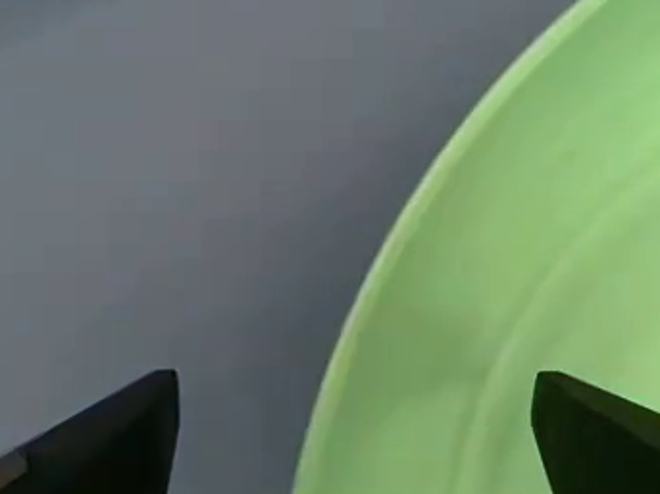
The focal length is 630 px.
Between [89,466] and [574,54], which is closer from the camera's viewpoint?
[89,466]

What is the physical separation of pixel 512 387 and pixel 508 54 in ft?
0.220

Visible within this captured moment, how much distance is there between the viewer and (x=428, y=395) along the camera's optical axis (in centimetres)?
11.6

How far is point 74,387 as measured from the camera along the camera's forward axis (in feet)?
0.402

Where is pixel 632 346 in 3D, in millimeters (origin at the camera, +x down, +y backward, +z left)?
(20, -128, -61)

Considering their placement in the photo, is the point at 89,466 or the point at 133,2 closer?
the point at 89,466

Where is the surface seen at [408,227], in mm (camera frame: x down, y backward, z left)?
(-3, -110, -14)

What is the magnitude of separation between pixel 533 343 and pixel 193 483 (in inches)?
2.92

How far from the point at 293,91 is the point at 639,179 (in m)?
0.069

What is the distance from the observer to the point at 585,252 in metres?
0.124

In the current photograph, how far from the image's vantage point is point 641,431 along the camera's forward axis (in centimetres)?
8.1

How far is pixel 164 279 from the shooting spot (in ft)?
0.408

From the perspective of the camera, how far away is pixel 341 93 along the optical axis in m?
0.128

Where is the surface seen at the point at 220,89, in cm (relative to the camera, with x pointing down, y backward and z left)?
(-3.2, -12.7, 2.2)

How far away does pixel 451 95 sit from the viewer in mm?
130

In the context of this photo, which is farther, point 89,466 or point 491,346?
point 491,346

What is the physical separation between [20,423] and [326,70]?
9.5cm

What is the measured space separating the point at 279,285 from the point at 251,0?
0.058 metres

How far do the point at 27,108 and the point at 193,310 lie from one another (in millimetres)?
53

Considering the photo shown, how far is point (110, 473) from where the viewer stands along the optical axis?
0.241 ft

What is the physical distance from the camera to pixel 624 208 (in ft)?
0.408
